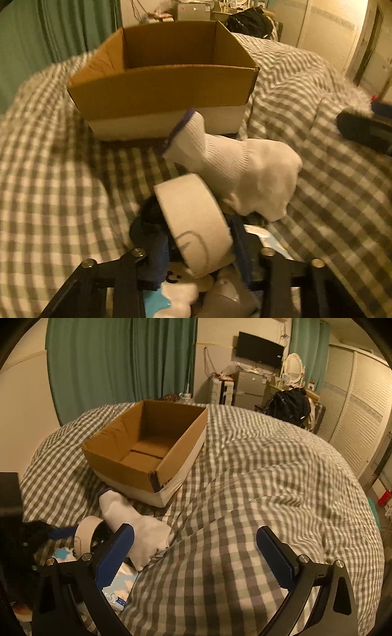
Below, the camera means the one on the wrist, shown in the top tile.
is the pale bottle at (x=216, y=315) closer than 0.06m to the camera no
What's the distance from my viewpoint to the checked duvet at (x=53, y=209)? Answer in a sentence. The camera sees the checked duvet at (x=53, y=209) at a depth of 0.118m.
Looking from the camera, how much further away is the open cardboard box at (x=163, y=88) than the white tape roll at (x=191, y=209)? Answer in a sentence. How much farther the open cardboard box at (x=163, y=88) is than the white tape roll at (x=191, y=209) from the camera: 0.043m.
